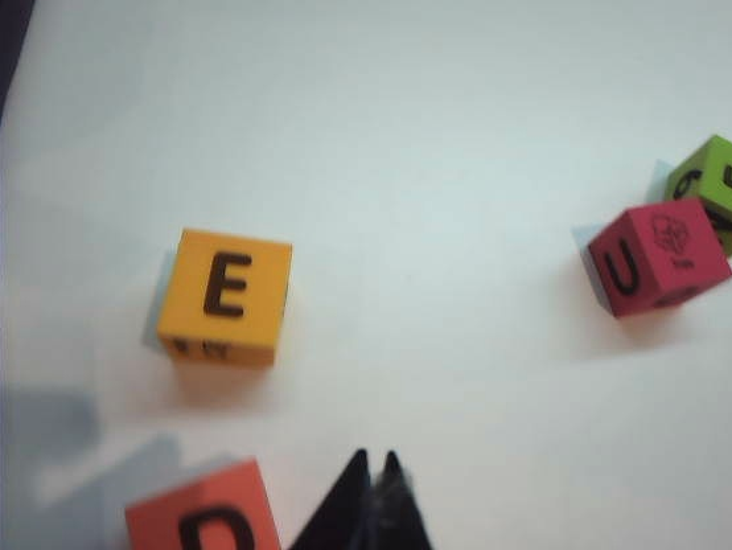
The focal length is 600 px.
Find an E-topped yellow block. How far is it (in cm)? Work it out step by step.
Pixel: (226, 295)
Edge pixels: (168, 291), (283, 308)
Size in pixels = √((283 - 168)² + (308 - 291)²) = 116 px
True size ≈ 5.0 cm
Distance from the camera = focal length × true size / size in pixels = 600 × 5.0 / 116 = 25.9 cm
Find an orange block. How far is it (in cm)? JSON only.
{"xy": [219, 510], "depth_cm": 23.5}
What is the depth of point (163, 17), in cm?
38.7
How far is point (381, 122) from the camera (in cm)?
39.1
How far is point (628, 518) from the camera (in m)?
0.32
